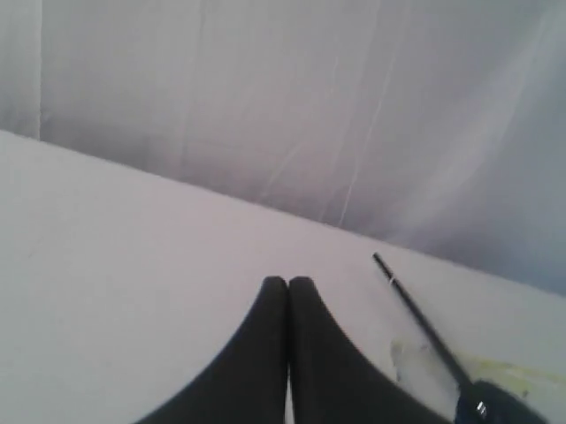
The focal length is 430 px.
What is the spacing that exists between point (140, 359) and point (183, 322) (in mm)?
65

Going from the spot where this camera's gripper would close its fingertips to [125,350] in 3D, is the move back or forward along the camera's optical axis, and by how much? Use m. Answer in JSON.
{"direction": "forward", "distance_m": 0.274}

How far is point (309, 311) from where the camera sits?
95 mm

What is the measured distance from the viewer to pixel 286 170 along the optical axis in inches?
31.49

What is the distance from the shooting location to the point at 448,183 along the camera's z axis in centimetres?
78.0

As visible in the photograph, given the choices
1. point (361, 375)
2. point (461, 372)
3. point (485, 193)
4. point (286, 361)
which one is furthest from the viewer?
point (485, 193)

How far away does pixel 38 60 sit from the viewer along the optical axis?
2.544 feet

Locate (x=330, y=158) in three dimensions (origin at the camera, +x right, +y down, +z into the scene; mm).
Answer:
(87, -61, 783)

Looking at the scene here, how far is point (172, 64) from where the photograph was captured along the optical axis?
0.754m

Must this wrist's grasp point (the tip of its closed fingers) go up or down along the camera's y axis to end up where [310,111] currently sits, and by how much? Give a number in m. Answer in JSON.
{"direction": "up", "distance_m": 0.172}

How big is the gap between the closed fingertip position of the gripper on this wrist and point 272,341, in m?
0.036

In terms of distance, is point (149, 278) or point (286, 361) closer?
point (286, 361)

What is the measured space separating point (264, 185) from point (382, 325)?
36.2 cm

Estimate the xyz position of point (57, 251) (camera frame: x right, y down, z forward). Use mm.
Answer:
(-255, 68, 501)

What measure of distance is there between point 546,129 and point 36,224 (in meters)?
0.772

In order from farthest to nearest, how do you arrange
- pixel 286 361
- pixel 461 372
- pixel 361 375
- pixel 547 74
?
1. pixel 547 74
2. pixel 461 372
3. pixel 286 361
4. pixel 361 375

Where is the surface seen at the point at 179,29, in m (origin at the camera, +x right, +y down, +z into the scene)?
(-0.171, -0.272, 0.731)

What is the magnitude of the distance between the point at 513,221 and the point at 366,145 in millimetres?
301

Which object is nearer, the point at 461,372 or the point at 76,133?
the point at 461,372

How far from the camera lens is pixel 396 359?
480 mm

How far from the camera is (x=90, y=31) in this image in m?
0.750

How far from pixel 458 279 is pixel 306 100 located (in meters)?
0.395

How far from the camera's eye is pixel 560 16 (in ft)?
2.170

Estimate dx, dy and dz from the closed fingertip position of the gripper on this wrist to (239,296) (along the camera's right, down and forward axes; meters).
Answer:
(-0.052, 0.092, 0.396)

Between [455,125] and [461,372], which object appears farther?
[455,125]

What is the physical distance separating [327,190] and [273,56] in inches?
10.05

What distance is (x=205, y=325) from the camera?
0.452 m
